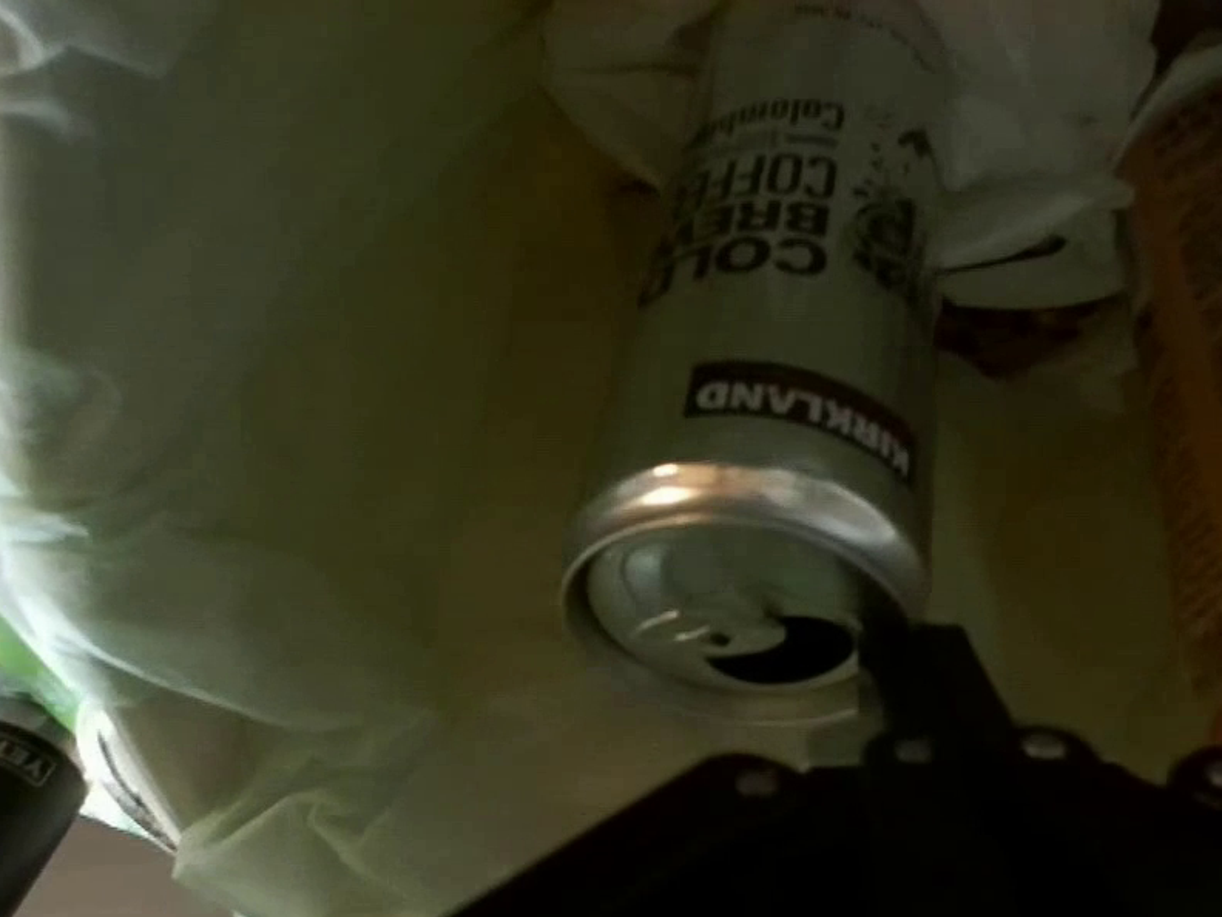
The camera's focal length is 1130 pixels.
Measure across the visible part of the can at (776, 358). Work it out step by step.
Actual span ≈ 4.9 cm
Opposite edges: (626, 353), (932, 365)
Apparent span = √((932 - 626)² + (365 - 353)²) = 306 px
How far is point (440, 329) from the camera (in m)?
0.23
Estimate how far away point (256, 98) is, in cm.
16.1
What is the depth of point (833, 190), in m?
0.18
